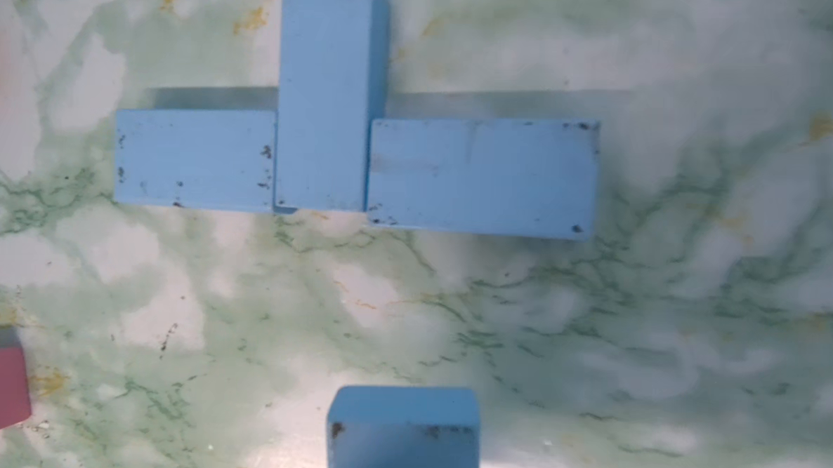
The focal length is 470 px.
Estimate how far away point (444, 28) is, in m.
0.14
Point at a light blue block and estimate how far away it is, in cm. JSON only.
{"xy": [193, 157], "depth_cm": 14.9}
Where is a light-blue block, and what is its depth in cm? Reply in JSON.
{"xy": [333, 23], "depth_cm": 13.3}
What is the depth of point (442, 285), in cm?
14.5
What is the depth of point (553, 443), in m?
0.14
